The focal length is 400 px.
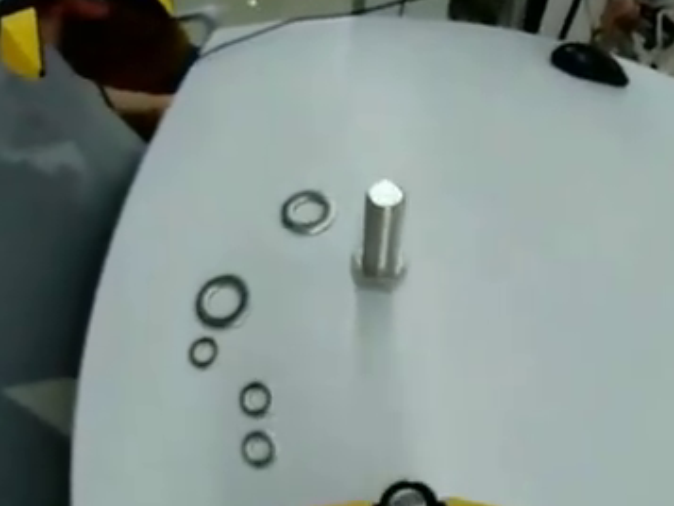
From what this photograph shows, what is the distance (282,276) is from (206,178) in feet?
0.377

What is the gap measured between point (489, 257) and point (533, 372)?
0.260ft

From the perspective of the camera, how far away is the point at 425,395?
0.639 feet

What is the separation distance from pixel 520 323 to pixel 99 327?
26.8 centimetres

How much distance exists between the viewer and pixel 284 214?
270 mm

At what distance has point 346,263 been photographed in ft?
0.804

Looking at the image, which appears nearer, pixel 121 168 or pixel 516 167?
pixel 516 167

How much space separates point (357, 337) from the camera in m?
0.216

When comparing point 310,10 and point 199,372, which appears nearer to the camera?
point 199,372

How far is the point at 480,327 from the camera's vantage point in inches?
8.48

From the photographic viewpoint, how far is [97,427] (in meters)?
0.193

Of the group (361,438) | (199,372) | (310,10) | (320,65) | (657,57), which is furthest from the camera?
(310,10)

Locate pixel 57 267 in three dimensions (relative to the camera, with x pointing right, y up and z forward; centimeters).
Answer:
(-21.0, 0.1, 24.8)

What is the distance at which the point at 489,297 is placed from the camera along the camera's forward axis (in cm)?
22.6

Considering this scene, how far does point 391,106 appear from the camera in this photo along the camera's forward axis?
0.338 m

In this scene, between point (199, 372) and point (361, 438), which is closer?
point (361, 438)

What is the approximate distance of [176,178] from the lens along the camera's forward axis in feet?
0.991

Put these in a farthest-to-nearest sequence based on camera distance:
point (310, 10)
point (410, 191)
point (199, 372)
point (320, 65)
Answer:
point (310, 10) → point (320, 65) → point (410, 191) → point (199, 372)

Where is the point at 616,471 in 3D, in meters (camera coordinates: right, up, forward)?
(0.155, -0.117, 0.159)

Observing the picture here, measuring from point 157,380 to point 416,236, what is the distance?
7.15 inches

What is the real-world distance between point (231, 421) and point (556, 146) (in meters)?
0.332

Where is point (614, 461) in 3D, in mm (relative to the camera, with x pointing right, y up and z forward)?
(155, -112, 162)

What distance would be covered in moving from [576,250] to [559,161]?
0.096 meters
